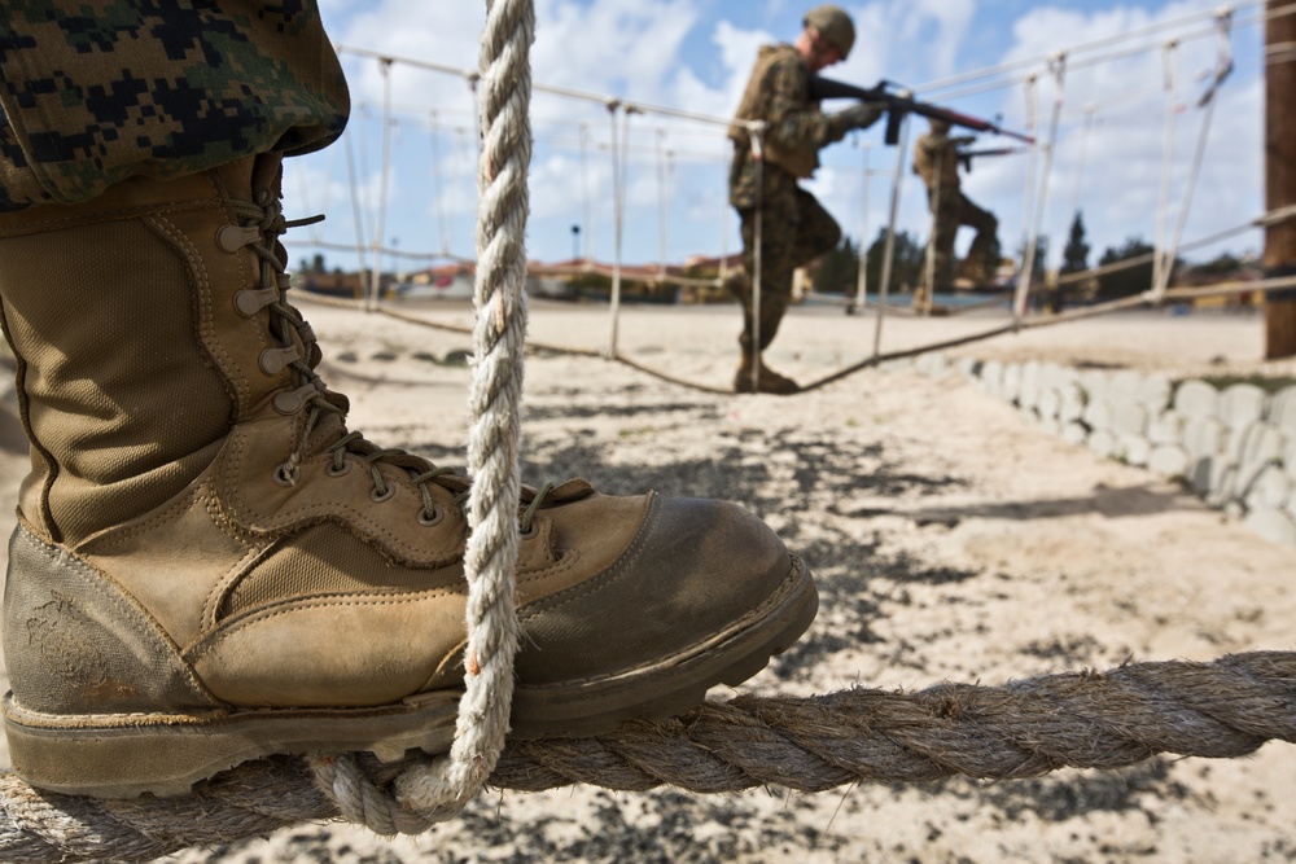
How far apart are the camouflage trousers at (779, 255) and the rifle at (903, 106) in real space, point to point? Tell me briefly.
Just about 0.73 m.

